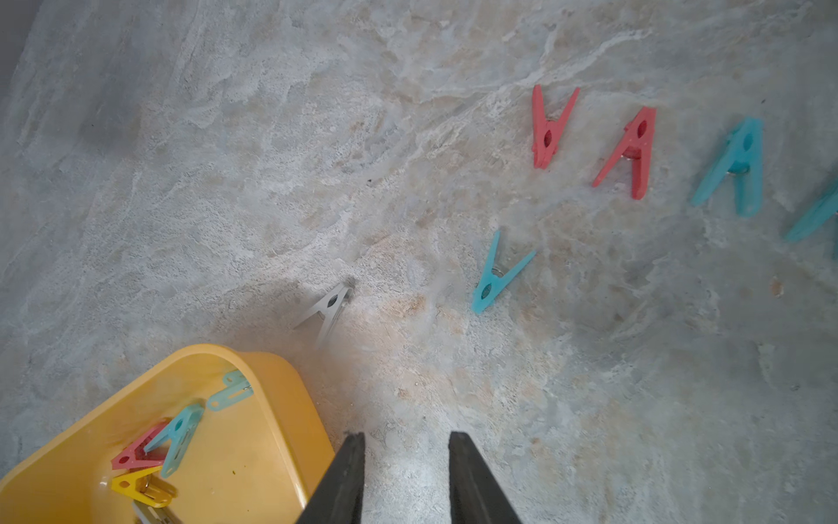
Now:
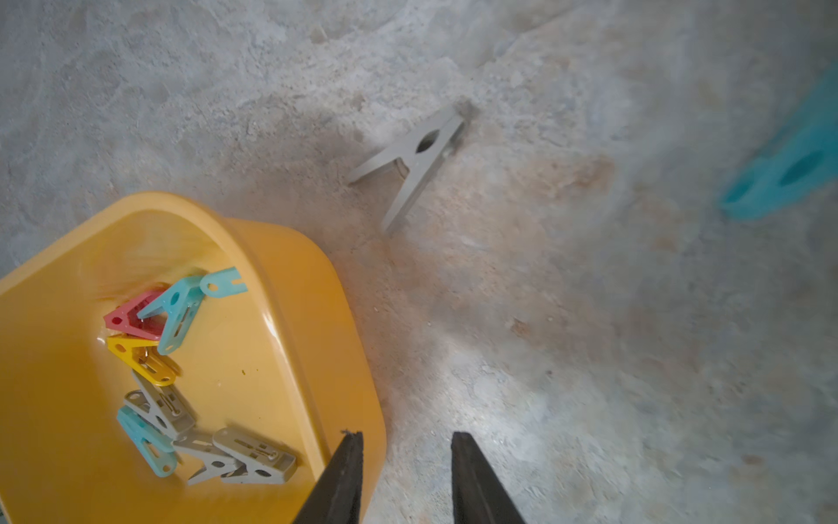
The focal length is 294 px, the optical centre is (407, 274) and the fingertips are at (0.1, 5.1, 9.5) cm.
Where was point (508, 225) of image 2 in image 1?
[383, 335]
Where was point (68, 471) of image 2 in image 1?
out of view
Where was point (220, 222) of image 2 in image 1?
[235, 353]
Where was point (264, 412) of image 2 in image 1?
[251, 504]
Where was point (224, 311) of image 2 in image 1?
[220, 423]
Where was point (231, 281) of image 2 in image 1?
[228, 396]
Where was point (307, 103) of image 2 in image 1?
[266, 287]
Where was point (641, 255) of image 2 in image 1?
[449, 338]
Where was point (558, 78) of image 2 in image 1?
[391, 262]
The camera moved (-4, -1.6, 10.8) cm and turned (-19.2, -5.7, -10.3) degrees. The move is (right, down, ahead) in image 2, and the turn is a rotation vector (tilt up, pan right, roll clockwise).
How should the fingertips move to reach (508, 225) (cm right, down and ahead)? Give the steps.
In image 1: (383, 335)
Lens distortion: small
Without the rotation = (383, 335) rotated by (19.2, 5.7, 10.3) degrees = (411, 233)
Parallax in x = 411 − 508 = -97 px
Pixels from centre = 411 − 407 = 4 px
Depth = (focal length × move right − pixels from centre × move ahead) ÷ parallax = (294 × (-4) − 4 × 10.8) ÷ (-97) = (-1176 − 43.2) ÷ (-97) = -1219.2 ÷ (-97) = 12.6 cm
Right of the camera = (x − centre x) × depth ÷ focal length = (508 − 407) × 12.6 ÷ 294 = 4.3 cm
Down from the camera = (y − centre y) × depth ÷ focal length = (225 − 274) × 12.6 ÷ 294 = -2.1 cm
Offset = (right, down, depth) − fingertips = (4.3, -2.1, 12.6) − (0.1, 5.1, 9.5) = (4.2, -7.2, 3.1) cm
Between the fingers? no
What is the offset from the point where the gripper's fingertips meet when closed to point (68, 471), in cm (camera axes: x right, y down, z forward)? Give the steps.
In image 1: out of view, so can't triangulate
Depth by eye ≈ 17.9 cm
Right of the camera ≈ -20.8 cm
Down from the camera ≈ 11.2 cm
Offset = (right, down, depth) − fingertips = (-20.8, 11.2, 17.9) − (0.1, 5.1, 9.5) = (-20.9, 6.1, 8.4) cm
Between the fingers? no
